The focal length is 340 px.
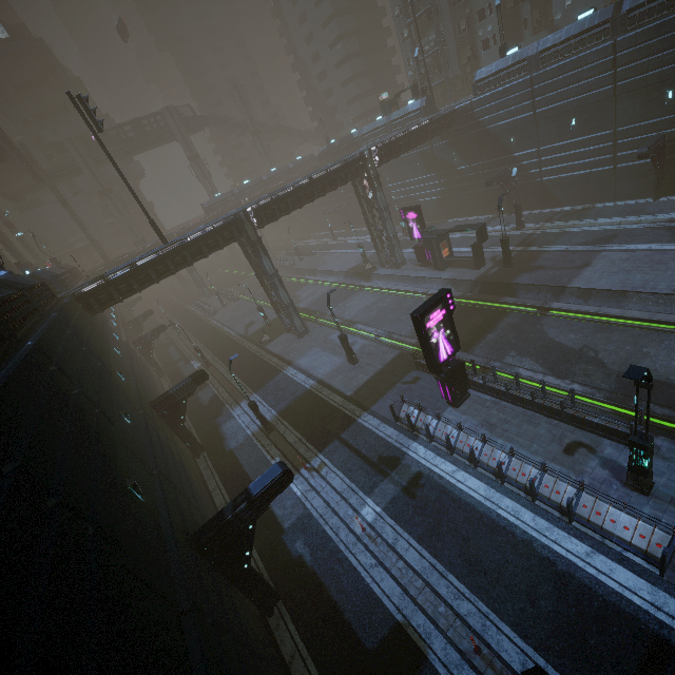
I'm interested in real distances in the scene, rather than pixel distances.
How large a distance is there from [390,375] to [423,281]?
14301 millimetres

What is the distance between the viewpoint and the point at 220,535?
10734 millimetres

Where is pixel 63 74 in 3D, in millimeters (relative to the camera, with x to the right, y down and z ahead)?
(-49949, -48024, 61594)

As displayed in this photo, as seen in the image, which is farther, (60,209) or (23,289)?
(60,209)

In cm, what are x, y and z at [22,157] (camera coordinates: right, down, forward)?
(-4425, -2528, 4744)

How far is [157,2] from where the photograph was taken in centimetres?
6788

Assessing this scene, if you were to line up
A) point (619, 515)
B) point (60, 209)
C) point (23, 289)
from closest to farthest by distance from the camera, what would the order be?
point (619, 515)
point (23, 289)
point (60, 209)

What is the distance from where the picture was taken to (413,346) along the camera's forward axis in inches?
978

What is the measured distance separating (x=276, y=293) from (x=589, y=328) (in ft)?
73.7

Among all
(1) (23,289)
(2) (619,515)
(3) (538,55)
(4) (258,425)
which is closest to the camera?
(2) (619,515)

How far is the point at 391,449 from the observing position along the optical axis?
16797 mm

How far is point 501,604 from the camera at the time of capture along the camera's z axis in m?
10.3

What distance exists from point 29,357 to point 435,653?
46.5ft

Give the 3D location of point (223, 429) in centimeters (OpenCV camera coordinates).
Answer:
(-814, 656, 2400)

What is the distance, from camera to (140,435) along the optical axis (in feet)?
48.2

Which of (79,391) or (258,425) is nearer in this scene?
(79,391)

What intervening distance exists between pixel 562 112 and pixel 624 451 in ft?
99.4

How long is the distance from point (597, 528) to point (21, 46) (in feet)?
317

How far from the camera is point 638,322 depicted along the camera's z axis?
61.1 ft

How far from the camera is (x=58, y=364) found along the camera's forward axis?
10.7 meters

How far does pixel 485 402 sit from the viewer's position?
17000mm

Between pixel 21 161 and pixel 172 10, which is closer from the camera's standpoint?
pixel 21 161

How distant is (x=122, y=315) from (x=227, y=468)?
40.1 m
